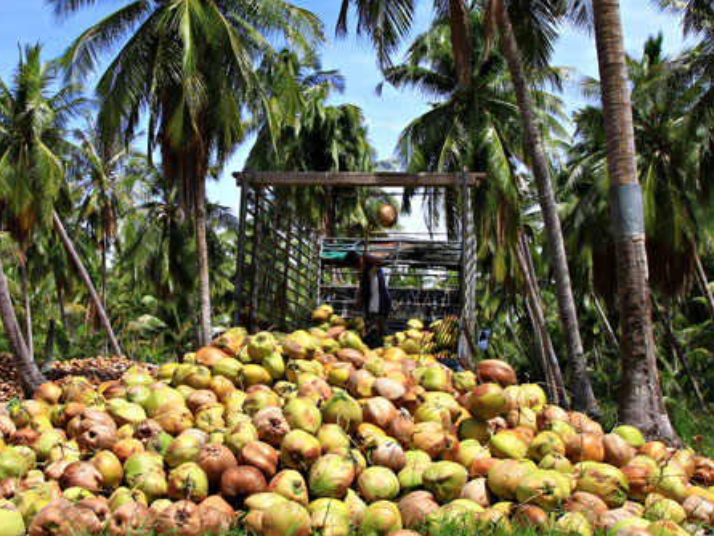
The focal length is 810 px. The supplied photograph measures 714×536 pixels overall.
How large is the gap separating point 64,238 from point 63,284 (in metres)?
12.1

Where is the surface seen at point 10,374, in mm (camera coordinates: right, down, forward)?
(-9114, 2807, 20937)

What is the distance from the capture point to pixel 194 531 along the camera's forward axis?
12.0 ft

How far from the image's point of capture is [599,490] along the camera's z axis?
166 inches

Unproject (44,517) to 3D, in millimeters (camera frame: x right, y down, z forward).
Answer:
(-1399, 1116, 3576)

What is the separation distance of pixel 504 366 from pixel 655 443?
1022mm

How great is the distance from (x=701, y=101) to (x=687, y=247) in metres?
4.35

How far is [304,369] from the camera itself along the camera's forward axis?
5535 mm

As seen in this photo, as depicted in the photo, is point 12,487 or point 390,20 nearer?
point 12,487

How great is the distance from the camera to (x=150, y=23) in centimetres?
1726

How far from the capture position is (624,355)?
736cm

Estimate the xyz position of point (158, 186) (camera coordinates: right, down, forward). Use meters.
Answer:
(-7.99, -3.25, 32.12)

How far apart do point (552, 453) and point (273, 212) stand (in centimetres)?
667

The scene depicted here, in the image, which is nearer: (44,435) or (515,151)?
(44,435)

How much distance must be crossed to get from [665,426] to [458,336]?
1.99 m

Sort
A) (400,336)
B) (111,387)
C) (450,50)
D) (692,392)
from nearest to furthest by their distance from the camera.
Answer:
(111,387)
(400,336)
(450,50)
(692,392)

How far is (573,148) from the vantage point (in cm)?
2913

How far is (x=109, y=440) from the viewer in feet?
15.1

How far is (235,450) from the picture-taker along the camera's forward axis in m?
4.38

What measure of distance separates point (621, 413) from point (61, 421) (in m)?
4.66

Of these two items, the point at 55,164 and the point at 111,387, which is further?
the point at 55,164

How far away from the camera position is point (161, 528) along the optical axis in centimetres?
368

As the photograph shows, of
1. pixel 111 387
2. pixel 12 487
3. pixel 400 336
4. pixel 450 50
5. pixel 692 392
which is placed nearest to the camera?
pixel 12 487
